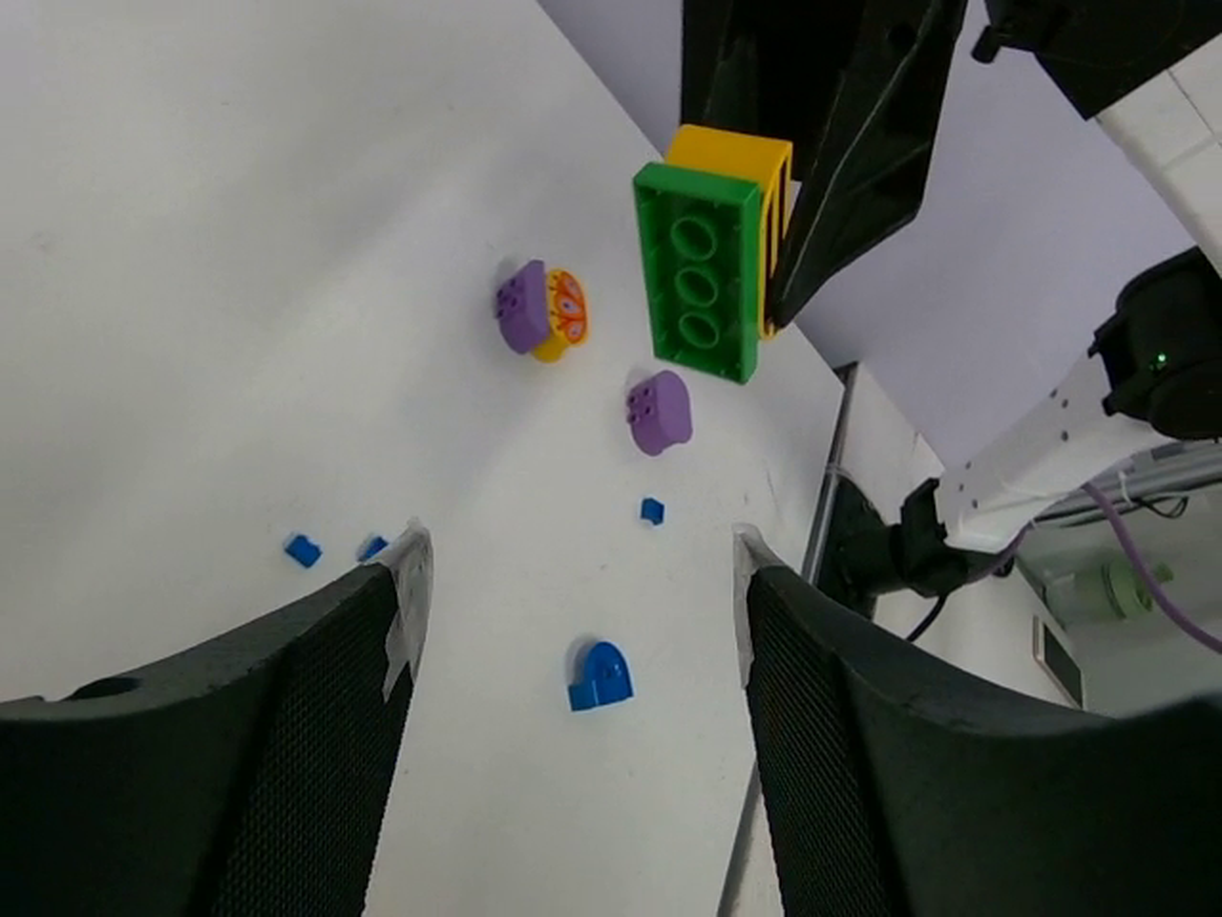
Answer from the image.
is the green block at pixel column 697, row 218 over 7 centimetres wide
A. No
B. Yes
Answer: A
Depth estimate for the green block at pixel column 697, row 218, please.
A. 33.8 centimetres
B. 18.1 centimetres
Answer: B
